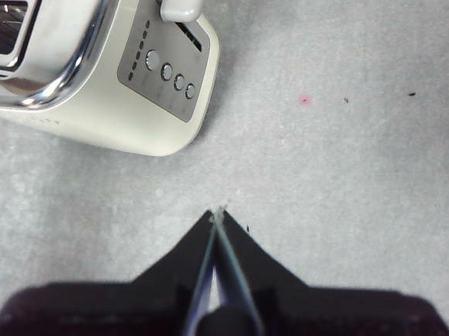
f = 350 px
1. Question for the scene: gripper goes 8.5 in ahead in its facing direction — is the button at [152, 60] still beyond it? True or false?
false
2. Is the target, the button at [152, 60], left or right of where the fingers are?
Left, I think.
